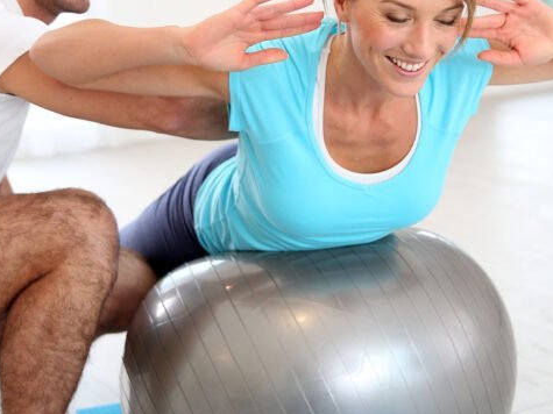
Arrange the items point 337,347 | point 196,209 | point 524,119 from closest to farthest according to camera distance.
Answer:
point 337,347, point 196,209, point 524,119

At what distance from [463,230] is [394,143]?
6.03 ft

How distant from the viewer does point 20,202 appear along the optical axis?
6.05ft

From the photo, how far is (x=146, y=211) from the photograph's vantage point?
2306mm

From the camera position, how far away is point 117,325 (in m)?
2.08

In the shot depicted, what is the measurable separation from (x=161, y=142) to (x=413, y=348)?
13.0 feet

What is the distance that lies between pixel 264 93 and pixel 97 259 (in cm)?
38

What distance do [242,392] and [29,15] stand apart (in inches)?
34.3

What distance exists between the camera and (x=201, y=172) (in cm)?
216

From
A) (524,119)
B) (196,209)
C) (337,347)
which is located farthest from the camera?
(524,119)

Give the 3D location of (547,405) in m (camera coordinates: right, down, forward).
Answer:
(0.54, 0.40, 2.25)

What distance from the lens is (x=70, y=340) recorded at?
176cm

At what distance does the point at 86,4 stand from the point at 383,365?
0.93m

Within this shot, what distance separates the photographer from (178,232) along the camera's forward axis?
2.12 metres

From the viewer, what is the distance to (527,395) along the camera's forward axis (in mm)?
2299

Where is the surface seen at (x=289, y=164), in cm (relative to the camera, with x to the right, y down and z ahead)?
(2, -6, 172)

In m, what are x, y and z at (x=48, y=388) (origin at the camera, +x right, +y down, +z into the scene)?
(-0.34, 0.27, 1.74)

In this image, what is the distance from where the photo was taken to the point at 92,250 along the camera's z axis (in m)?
1.81

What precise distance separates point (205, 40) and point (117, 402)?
1.06m

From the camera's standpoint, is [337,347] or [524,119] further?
[524,119]

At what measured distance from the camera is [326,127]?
68.8 inches

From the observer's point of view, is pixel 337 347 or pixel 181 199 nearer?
pixel 337 347

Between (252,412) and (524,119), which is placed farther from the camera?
(524,119)
